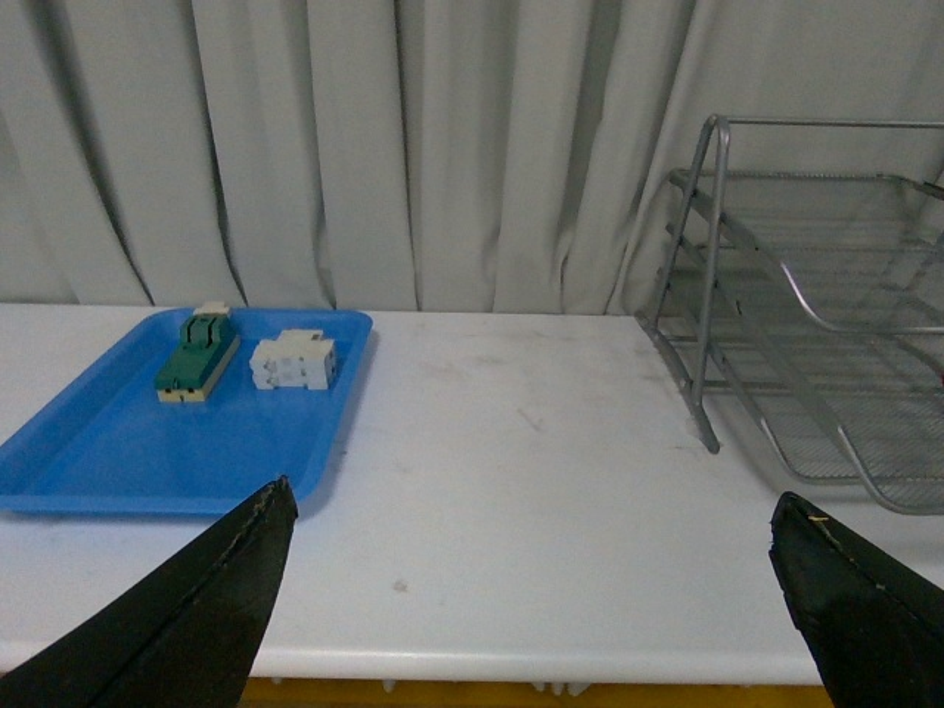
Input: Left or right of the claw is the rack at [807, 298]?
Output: Right.
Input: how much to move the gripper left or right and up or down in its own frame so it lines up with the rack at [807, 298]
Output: Right by 22.3 centimetres, down by 9.4 centimetres.
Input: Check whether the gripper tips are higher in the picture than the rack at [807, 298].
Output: No.
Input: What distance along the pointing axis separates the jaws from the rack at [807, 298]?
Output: 29.4 centimetres.
